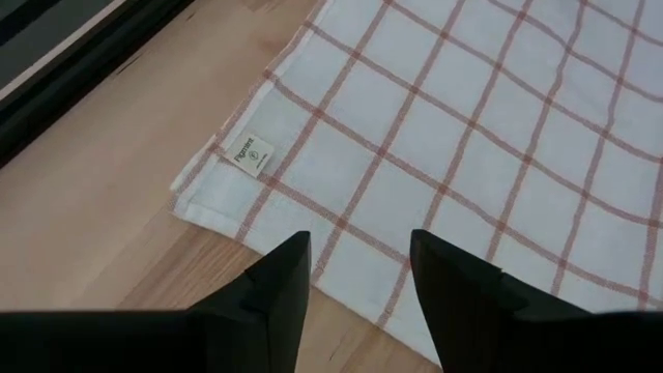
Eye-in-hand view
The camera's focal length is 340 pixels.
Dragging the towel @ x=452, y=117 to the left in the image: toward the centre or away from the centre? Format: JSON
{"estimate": "toward the centre"}
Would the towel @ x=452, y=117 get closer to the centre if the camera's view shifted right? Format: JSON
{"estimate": "yes"}
